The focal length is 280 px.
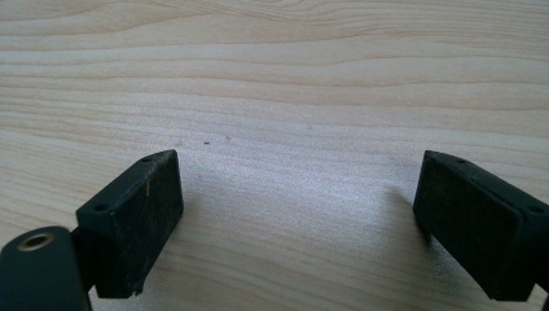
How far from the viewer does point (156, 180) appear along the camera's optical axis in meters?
0.07

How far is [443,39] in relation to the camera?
13.8cm

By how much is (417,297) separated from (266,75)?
10.2 cm

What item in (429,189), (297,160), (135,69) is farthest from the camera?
(135,69)

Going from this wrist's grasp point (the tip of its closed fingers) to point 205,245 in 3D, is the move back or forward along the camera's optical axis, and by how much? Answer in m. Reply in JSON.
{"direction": "back", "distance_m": 0.018}

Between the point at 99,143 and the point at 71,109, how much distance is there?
0.02 m

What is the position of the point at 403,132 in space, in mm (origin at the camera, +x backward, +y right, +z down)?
(-114, 52, -9)

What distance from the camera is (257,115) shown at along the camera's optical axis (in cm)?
11.8

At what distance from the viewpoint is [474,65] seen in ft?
0.43

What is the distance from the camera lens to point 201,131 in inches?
4.51

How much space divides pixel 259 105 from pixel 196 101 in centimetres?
2.7

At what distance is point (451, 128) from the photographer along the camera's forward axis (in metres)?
0.12

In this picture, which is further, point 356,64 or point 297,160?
point 356,64

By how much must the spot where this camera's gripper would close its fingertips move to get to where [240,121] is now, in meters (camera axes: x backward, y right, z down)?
(-0.004, -0.023, -0.021)

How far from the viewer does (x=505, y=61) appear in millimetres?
131

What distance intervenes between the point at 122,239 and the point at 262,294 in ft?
0.16

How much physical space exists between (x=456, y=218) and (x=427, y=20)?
11.9 centimetres

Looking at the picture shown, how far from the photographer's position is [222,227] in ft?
0.32

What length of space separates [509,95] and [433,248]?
0.08m

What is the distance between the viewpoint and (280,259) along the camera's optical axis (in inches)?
3.63

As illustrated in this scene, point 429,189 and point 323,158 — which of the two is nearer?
point 429,189

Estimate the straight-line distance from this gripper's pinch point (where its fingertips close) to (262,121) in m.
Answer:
0.03

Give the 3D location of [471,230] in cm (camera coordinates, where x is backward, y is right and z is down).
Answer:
(-6.3, 4.5, 1.7)

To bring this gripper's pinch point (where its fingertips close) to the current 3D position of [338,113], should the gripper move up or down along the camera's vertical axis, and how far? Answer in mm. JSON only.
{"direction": "up", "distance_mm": 24}

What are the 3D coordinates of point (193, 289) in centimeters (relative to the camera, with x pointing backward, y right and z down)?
(-8.8, -2.5, 4.2)

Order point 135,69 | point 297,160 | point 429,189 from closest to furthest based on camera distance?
point 429,189 < point 297,160 < point 135,69
